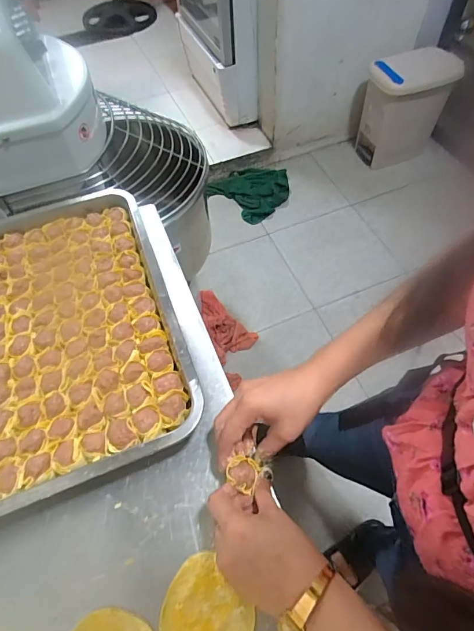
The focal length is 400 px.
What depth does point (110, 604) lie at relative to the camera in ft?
1.285

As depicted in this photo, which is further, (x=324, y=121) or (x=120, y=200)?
(x=324, y=121)

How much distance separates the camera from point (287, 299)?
1465 mm

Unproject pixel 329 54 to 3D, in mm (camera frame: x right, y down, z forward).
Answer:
(360, -1026, 1446)

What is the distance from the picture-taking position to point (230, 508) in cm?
36.4

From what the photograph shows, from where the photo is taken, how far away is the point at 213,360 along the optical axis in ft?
1.647

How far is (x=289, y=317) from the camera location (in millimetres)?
1425

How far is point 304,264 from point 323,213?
297 millimetres

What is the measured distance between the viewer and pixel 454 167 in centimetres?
165.5

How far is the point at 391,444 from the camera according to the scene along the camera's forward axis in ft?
1.253

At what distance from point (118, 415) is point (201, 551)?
154mm

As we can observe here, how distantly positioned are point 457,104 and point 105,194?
159.4 centimetres

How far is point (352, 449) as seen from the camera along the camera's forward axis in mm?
647

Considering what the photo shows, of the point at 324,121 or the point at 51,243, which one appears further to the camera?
the point at 324,121

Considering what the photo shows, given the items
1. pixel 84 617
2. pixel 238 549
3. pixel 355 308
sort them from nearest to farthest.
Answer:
pixel 238 549 → pixel 84 617 → pixel 355 308

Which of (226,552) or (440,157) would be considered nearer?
(226,552)

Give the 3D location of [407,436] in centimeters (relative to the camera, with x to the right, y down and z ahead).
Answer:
(15.1, 10.4, 36.4)

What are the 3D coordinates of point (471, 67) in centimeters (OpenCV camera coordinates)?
(89.6, -94.9, 140.4)

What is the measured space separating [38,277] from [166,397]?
25.6 centimetres

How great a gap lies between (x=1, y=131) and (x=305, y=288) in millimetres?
1082

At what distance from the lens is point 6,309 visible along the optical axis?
52.3cm

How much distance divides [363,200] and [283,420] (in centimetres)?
151.8

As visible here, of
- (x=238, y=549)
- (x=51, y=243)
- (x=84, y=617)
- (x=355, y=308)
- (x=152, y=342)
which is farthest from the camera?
(x=355, y=308)
